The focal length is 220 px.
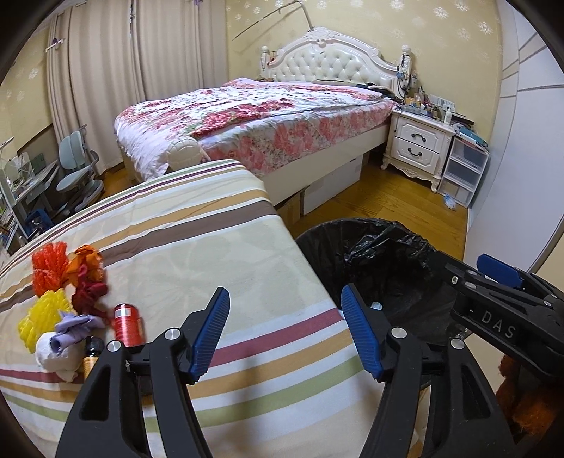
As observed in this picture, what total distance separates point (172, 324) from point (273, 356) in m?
0.08

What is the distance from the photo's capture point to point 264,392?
0.11 m

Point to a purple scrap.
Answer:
(76,326)

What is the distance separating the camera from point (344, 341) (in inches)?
5.35

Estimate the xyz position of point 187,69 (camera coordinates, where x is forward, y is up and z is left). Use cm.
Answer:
(196.5, 217.2, 126.6)

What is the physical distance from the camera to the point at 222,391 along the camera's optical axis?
0.11 metres

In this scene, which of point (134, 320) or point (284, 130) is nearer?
point (134, 320)

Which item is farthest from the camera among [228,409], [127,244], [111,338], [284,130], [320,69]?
[320,69]

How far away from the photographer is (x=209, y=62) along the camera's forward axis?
211.6 centimetres

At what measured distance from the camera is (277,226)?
8.75 inches

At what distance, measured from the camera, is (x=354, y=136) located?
113.0 centimetres

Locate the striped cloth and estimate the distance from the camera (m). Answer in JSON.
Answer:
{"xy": [219, 254], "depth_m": 0.194}

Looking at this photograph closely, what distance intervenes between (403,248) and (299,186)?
0.72 meters

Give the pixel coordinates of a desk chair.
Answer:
(76, 166)

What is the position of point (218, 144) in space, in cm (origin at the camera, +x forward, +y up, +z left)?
(55.7, 26.5, 19.2)

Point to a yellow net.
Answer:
(42,317)

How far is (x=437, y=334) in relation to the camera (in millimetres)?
216

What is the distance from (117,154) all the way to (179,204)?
271.2 centimetres

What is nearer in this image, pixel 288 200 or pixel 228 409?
pixel 228 409

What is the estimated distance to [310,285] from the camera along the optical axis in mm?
172

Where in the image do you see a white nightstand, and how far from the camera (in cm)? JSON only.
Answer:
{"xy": [418, 144], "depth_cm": 133.3}

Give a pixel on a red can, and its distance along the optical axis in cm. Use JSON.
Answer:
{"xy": [127, 322], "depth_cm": 12.0}

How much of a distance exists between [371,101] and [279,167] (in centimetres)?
94.6
